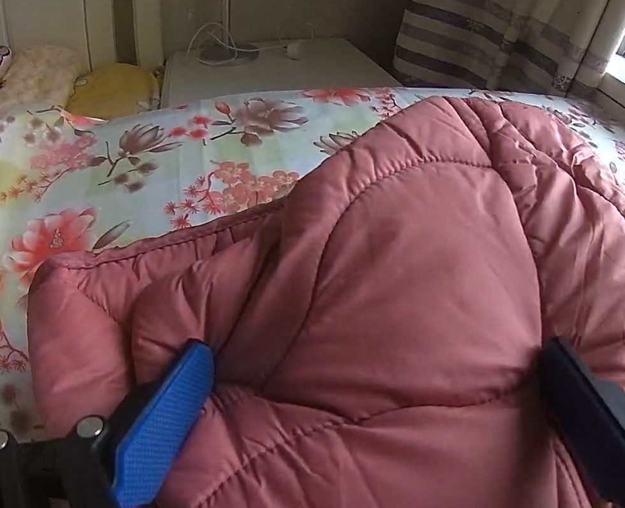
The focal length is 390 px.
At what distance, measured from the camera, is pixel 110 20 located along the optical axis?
751mm

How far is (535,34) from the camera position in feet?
1.93

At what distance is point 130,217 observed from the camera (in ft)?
0.86

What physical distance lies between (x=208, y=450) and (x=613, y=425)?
107mm

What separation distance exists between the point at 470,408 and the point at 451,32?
2.890 ft

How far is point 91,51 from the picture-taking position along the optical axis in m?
0.78

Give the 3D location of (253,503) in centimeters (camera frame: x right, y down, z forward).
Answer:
(-1.9, 6.9, 9.3)

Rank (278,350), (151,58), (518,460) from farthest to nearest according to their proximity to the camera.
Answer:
1. (151,58)
2. (278,350)
3. (518,460)

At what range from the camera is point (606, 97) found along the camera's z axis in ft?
1.61

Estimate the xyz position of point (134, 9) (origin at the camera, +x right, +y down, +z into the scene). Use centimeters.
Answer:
(-46.3, -57.6, 74.8)

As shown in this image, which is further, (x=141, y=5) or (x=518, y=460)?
(x=141, y=5)

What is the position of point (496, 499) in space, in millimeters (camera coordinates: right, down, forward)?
(48, 70, 85)

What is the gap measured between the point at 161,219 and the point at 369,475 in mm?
221

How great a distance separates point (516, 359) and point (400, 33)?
0.93 meters

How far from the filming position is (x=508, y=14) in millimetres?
614

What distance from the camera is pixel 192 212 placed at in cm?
26.7

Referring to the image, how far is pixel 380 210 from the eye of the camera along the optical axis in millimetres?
139

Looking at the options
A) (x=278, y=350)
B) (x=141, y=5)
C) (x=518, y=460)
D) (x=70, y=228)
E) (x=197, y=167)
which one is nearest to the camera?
(x=518, y=460)

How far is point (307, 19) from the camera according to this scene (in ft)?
3.09

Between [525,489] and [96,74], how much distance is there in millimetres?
1033

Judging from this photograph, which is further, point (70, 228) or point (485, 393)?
point (70, 228)

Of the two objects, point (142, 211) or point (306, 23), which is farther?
point (306, 23)
